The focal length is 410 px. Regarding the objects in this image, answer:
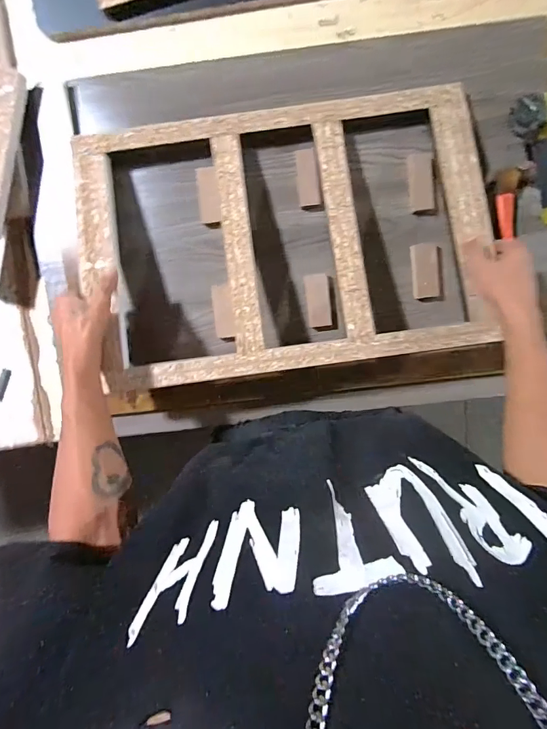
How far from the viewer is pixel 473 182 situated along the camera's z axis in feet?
1.853

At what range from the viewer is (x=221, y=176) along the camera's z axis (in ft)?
1.899

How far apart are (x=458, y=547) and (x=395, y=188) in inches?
21.03

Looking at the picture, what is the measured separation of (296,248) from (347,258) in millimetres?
103

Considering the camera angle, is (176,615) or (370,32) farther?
(370,32)

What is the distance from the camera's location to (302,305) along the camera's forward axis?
0.644 metres

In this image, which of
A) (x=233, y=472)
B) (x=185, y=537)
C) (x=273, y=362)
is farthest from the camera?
(x=273, y=362)

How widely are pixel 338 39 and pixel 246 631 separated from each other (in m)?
0.743

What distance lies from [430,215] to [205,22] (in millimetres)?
436

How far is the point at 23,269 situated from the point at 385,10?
66.3 centimetres

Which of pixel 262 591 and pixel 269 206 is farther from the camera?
pixel 269 206

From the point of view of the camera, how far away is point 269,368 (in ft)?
1.812

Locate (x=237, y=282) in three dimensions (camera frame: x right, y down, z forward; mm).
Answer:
(-50, -112, 559)

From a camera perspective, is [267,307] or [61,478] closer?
[61,478]

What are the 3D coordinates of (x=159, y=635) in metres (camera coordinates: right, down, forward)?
(-0.064, 0.152, 0.230)

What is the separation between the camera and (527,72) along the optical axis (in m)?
0.581

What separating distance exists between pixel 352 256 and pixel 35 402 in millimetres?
556

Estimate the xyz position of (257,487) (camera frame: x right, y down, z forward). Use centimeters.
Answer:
(-1.4, 10.6, 35.5)

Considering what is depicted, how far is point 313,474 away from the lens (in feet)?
1.228

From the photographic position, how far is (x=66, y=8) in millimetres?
589

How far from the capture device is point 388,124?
602mm

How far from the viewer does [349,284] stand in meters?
0.556

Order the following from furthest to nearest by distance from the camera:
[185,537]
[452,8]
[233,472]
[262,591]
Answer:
[452,8] → [233,472] → [185,537] → [262,591]
